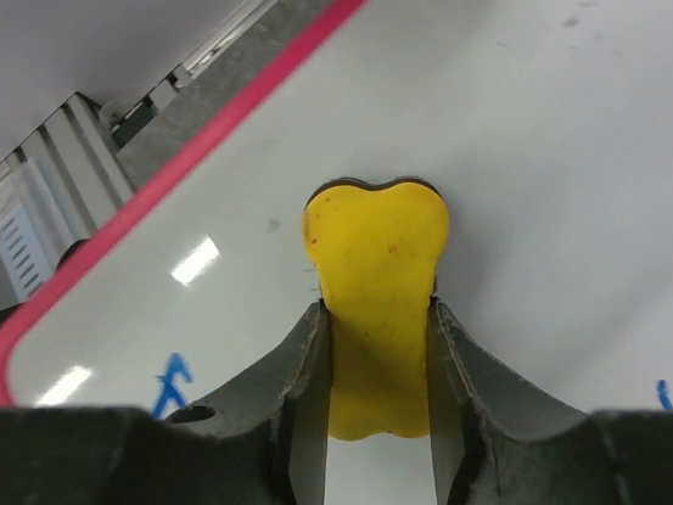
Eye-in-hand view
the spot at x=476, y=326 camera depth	15.4 cm
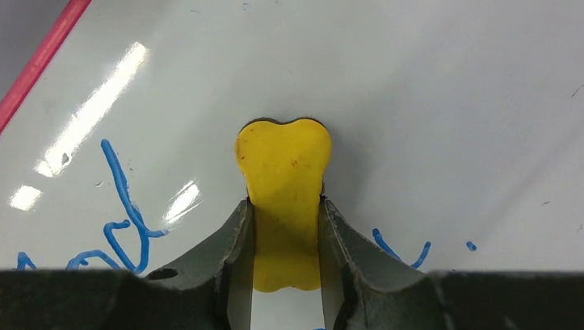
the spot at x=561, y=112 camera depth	15.9 cm
